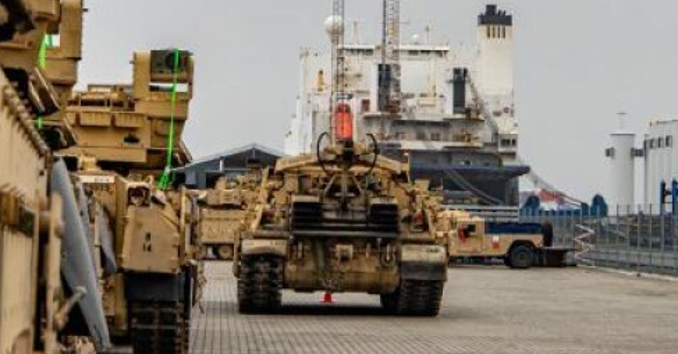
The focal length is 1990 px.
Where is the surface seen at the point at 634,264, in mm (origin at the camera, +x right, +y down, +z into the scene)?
(8583, 2534, 58432)

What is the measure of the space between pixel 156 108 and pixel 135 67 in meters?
0.58

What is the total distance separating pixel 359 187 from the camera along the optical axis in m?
31.1

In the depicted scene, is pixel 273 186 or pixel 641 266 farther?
pixel 641 266

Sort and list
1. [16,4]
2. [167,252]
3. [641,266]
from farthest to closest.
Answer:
1. [641,266]
2. [167,252]
3. [16,4]

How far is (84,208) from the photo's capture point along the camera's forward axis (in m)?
10.8

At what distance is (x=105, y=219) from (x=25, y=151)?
1019 cm

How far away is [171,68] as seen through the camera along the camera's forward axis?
24.4 metres

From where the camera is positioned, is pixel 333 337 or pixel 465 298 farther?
pixel 465 298

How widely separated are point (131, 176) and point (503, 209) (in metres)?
54.4

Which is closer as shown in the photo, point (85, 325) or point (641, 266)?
point (85, 325)

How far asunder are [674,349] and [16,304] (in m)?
18.7

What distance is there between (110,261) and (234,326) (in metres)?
12.8

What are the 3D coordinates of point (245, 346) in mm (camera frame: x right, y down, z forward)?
(-1083, 1966, 23062)

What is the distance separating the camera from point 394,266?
2999 cm

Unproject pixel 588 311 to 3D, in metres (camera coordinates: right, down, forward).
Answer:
(4.15, 2.24, 33.42)

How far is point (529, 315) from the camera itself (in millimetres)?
31478

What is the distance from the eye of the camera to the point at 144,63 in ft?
80.1

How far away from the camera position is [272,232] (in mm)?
30385

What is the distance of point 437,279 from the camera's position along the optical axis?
29.7m

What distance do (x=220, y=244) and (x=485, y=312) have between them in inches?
1035

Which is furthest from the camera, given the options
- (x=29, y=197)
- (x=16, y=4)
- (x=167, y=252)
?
(x=167, y=252)

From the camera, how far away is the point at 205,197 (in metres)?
51.9
